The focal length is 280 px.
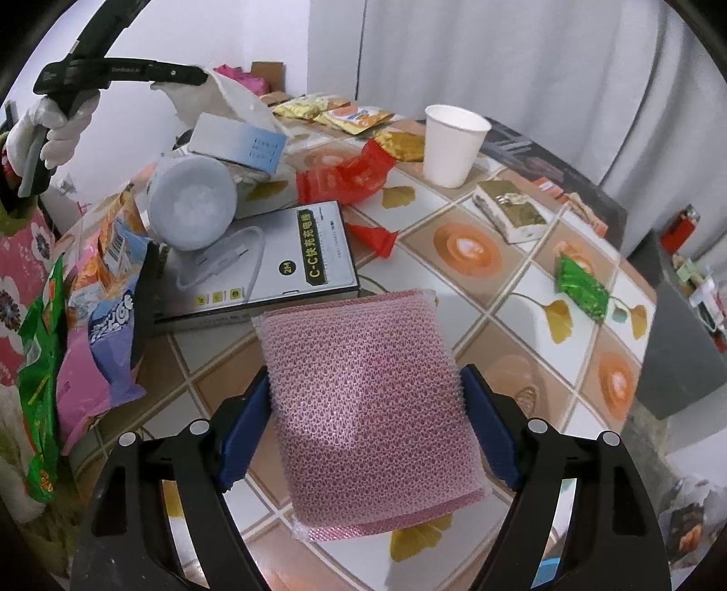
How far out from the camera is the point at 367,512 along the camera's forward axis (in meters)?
0.08

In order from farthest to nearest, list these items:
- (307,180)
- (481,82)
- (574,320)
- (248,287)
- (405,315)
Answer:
(481,82) → (307,180) → (574,320) → (248,287) → (405,315)

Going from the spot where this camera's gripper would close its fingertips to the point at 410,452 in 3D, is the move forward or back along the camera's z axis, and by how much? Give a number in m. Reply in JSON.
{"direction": "back", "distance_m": 0.036}

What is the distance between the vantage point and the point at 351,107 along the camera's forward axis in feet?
1.36

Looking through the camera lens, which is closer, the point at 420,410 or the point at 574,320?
the point at 420,410

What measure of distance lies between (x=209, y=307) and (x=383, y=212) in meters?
0.18

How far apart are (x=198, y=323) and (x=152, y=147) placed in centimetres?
112.8

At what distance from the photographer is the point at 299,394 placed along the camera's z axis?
0.323 feet

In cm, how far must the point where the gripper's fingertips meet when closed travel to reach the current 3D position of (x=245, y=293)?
10.0

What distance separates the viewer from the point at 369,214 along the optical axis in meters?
0.26

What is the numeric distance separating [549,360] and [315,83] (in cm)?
122.2

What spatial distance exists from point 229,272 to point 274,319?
0.291 feet

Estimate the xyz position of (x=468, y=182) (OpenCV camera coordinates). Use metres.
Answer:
(0.126, -0.151, 0.322)

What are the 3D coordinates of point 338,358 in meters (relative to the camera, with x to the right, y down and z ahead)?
(-0.013, 0.023, 0.106)

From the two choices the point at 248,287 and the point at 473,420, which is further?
the point at 248,287

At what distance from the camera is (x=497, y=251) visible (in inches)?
9.92

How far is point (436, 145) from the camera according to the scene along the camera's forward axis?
275mm

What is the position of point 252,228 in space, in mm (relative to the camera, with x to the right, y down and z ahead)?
(-91, -54, 196)

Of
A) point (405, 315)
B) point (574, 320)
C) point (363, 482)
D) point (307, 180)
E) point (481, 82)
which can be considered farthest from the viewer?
point (481, 82)

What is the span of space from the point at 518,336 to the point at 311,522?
0.19 metres

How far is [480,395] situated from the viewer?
0.09 m

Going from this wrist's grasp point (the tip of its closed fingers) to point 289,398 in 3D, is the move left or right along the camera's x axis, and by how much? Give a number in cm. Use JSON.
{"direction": "left", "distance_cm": 3.2}

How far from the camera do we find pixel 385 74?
922 millimetres

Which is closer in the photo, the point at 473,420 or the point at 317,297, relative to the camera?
the point at 473,420

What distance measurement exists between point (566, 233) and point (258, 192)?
0.37 m

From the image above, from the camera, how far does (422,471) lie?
0.296 feet

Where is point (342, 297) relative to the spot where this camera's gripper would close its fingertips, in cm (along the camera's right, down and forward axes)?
(-2.0, -3.8, 5.5)
